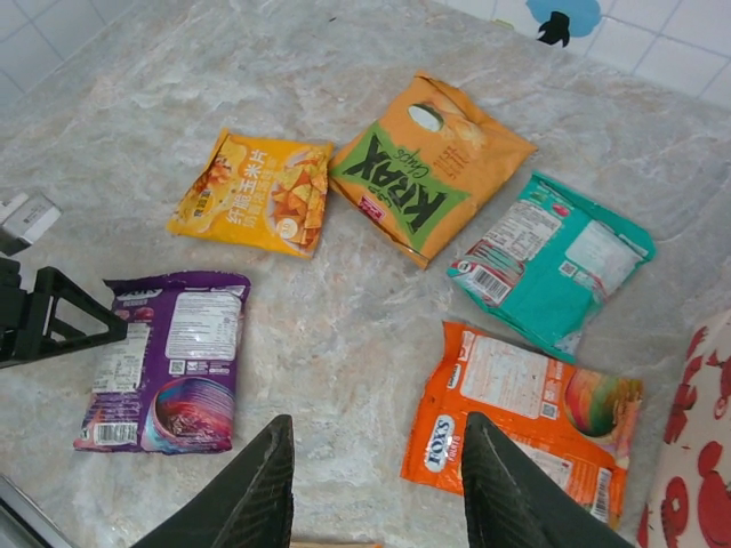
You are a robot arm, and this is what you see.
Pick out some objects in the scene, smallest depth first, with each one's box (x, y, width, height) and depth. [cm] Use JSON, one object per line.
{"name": "red and white bag", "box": [637, 311, 94, 237], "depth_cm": 26.8}
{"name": "orange snack bag", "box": [401, 323, 242, 206], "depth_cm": 34.2}
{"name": "purple snack bag", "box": [74, 272, 176, 182], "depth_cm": 36.9}
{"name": "teal snack bag", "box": [448, 172, 208, 191], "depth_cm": 39.6}
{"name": "yellow snack bag", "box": [330, 72, 207, 196], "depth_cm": 44.4}
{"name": "yellow snack bag", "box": [167, 129, 165, 129], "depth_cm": 45.3}

